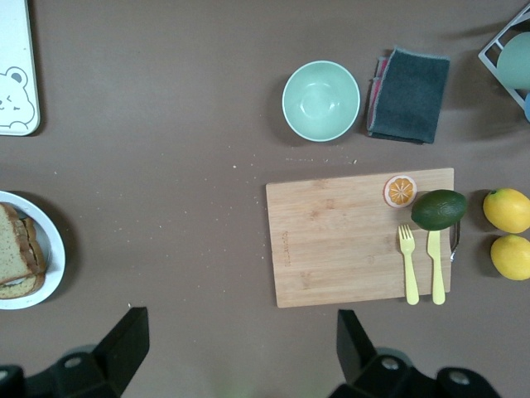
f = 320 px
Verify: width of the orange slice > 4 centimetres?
Yes
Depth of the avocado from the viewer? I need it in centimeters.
50.6
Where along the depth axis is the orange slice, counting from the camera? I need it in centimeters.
55.4
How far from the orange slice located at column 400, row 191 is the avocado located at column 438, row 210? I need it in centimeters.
7.1
